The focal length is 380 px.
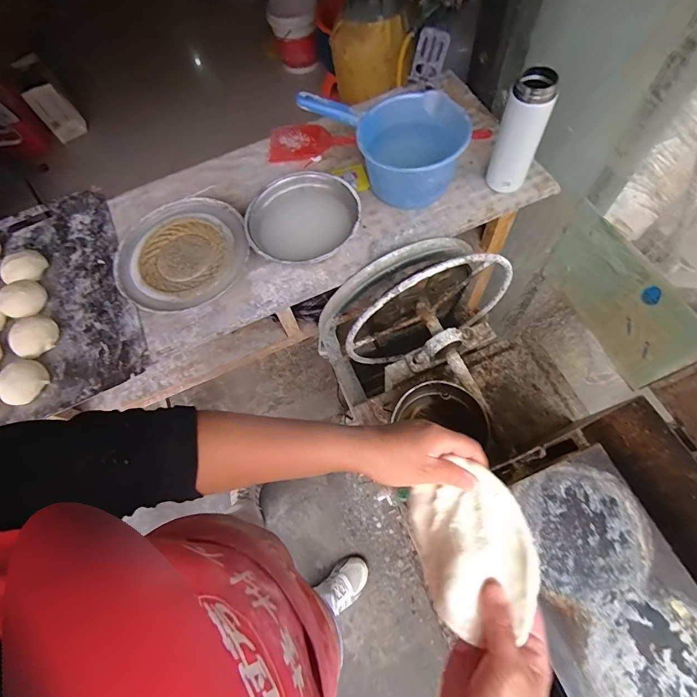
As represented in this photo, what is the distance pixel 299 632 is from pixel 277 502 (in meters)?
0.903

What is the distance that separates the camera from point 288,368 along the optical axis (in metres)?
1.393

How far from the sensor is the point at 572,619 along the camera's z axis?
1.461 feet

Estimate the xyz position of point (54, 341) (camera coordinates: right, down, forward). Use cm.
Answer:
(-48.6, -1.2, 63.5)

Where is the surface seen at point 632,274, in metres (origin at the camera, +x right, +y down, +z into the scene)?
(0.455, -0.118, 0.612)

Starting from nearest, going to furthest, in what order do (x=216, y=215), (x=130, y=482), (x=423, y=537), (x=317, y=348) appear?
(x=130, y=482) < (x=423, y=537) < (x=216, y=215) < (x=317, y=348)

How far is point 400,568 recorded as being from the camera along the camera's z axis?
3.895 feet

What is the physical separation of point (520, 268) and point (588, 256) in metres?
0.241

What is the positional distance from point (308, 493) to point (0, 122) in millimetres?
1821

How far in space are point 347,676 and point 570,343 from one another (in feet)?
3.684

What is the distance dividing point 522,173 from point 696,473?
507 millimetres

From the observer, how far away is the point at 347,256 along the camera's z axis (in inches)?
26.25

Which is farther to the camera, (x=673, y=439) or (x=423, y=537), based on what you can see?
(x=673, y=439)

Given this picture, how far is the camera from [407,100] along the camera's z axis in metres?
0.669

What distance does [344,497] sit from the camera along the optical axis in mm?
1263

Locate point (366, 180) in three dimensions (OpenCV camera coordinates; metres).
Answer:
(0.036, -0.325, 0.742)

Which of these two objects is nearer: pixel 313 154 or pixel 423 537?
pixel 423 537

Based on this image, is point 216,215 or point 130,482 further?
point 216,215

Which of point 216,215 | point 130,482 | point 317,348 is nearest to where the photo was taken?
point 130,482

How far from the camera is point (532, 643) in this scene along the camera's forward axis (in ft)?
0.991

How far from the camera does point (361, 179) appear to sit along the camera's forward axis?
74.4 cm

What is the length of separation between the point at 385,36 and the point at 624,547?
1.644 m

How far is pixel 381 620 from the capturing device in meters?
1.149
